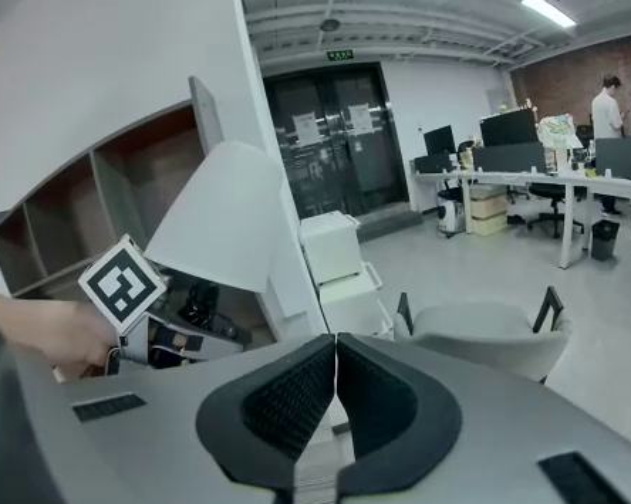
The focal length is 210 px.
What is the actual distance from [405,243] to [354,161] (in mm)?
1461

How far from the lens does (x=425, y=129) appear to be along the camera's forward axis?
2855mm

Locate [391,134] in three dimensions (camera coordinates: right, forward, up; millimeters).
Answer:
(1162, 2910, 1832)

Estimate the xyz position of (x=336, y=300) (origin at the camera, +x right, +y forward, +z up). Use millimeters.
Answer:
(90, 964, -218)

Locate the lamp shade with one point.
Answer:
(239,225)

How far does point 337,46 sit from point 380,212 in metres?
2.561

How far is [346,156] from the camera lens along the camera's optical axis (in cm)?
298.3

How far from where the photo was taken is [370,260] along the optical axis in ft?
7.894

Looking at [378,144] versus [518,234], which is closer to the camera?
[518,234]

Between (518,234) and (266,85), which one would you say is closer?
(518,234)

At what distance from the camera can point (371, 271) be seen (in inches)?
45.01

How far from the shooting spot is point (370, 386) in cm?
8.1

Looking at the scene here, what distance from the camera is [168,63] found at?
375mm

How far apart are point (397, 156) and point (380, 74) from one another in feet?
4.481

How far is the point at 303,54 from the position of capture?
7.065 feet

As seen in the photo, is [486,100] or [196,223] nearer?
[196,223]

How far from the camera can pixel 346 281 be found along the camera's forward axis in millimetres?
1075

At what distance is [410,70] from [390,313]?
3.676m
